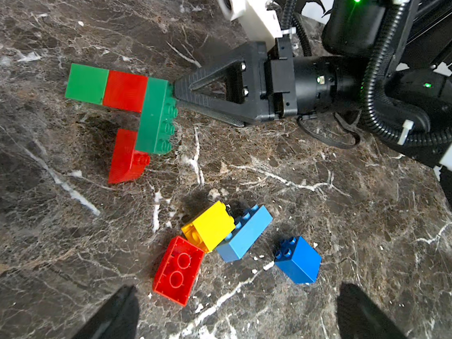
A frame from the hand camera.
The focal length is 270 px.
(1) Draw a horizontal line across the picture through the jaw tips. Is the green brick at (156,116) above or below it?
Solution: above
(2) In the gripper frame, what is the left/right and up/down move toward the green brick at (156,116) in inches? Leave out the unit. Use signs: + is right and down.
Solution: (-2.6, 0.0)
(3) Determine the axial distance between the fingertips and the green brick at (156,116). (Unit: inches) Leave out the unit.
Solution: 6.1
